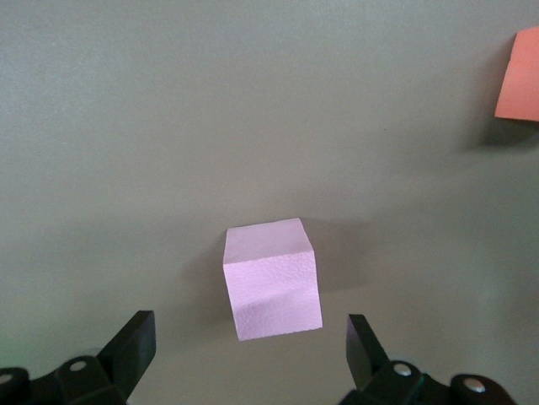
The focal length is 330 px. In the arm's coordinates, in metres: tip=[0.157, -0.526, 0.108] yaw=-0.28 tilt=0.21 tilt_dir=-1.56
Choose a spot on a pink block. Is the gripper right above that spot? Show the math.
Pink block: at (268, 261)
Spot straight below the gripper: (251, 283)
Gap right in the picture ≈ 0.011 m
Gap up in the picture ≈ 0.016 m
Picture right, in the arm's axes = (cos(yaw), sin(yaw)) = (cos(-0.28), sin(-0.28)) = (0.961, -0.276)
Picture up, in the arm's axes = (-sin(yaw), cos(yaw)) = (0.276, 0.961)
Move = gap right × picture right + gap up × picture up = 0.011 × (0.961, -0.276) + 0.016 × (0.276, 0.961) = (0.015, 0.012) m
Goal = tip + move = (0.157, -0.526) + (0.015, 0.012) = (0.172, -0.514) m
Length of the move = √(0.015² + 0.012²) = 0.019 m
Lined up (within 0.02 m)? 0.019 < 0.02, so yes
